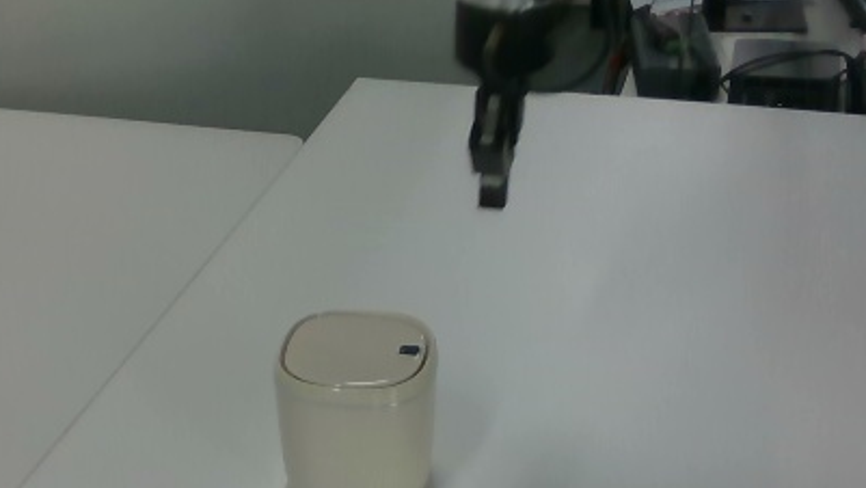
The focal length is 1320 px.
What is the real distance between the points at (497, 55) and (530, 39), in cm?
2.5
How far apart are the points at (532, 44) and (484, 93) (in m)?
0.05
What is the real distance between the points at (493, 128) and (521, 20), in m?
0.08
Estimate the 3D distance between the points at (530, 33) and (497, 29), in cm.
2.3
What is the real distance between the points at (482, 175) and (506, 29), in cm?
14.1
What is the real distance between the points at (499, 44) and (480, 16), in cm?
2.4
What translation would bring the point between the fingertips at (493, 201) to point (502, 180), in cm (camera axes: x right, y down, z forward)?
0.3, -1.3, -2.5
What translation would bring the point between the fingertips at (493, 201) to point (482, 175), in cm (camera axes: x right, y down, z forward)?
-1.2, -1.7, -2.1
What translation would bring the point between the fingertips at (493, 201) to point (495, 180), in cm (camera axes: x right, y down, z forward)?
-0.3, -1.2, -2.8
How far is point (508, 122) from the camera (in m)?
1.00
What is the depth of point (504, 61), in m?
0.96
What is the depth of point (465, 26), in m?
0.96
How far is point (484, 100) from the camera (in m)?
0.98
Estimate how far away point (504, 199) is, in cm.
106.5
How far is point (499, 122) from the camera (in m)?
0.99
